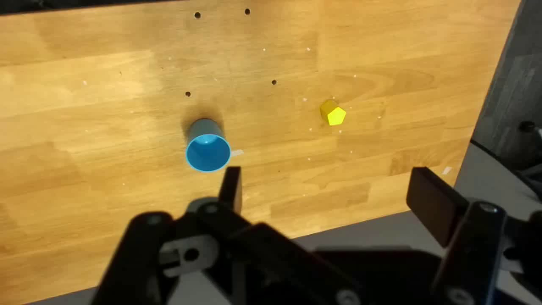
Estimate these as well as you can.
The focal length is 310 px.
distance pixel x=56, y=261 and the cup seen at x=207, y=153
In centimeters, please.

42.6 cm

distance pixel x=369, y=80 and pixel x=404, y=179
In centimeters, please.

32.6 cm

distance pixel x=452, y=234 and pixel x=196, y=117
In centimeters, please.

52.0 cm

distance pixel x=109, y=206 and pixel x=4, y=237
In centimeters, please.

20.2 cm

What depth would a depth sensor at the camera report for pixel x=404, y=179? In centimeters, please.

82.8 cm

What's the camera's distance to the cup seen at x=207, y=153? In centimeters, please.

59.9 cm

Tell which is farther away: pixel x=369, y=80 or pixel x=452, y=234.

pixel x=369, y=80

